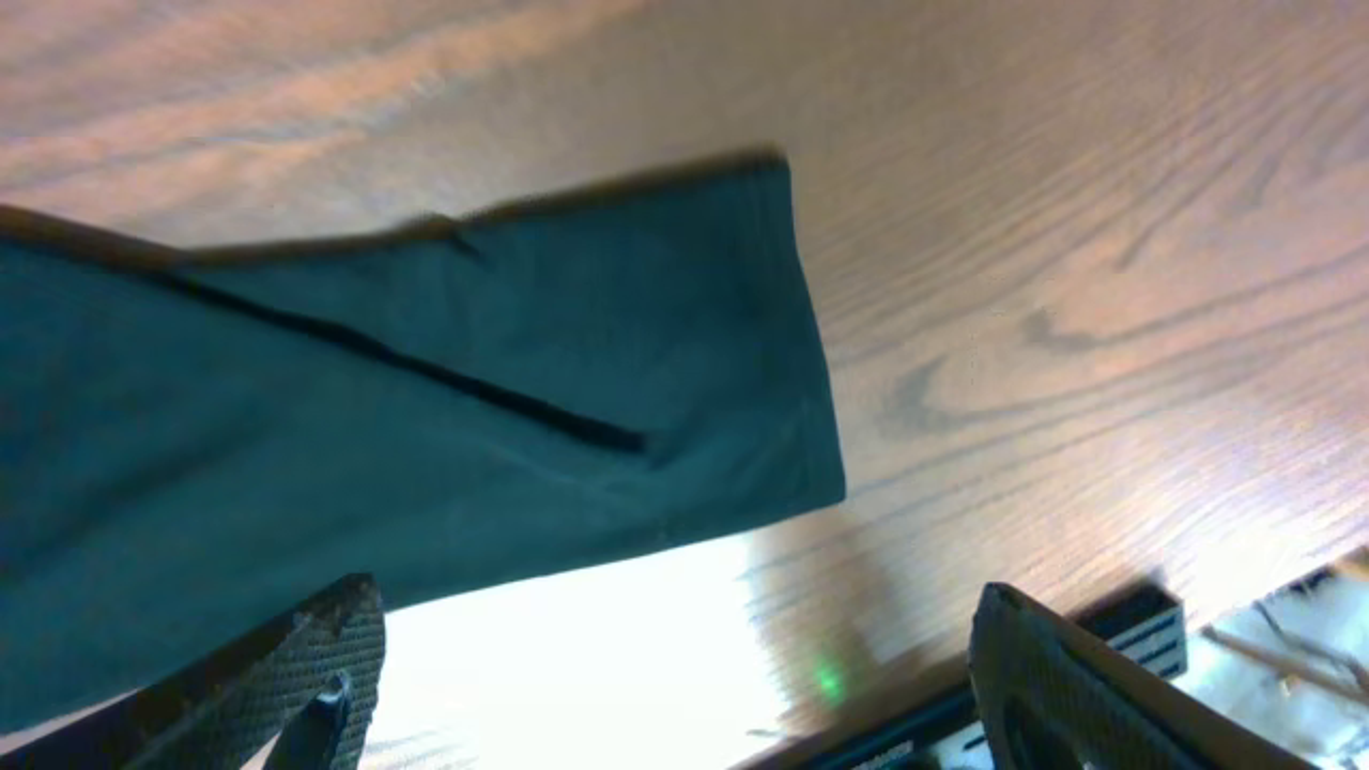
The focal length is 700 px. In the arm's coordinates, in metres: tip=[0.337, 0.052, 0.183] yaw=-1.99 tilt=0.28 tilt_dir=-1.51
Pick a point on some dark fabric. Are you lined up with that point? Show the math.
Dark fabric: pixel (510, 398)
Where the gripper would land: (559, 327)
Offset right in the image: about -0.021 m
Offset up in the image: about -0.030 m
Image right, in the arm's axes = (cos(yaw), sin(yaw)) = (cos(-1.99), sin(-1.99)) = (-0.407, -0.913)
Image up, in the arm's axes = (-sin(yaw), cos(yaw)) = (0.913, -0.407)
Move = offset right * image right + offset up * image up = -0.021 * (-0.407, -0.913) + (-0.030) * (0.913, -0.407) = (-0.019, 0.031) m
New position = tip + move = (0.337, 0.052) + (-0.019, 0.031) = (0.318, 0.083) m
Distance to move = sqrt((-0.019)^2 + 0.031^2) = 0.036 m
Lined up (within 0.02 m)? 0.036 >= 0.02, so no
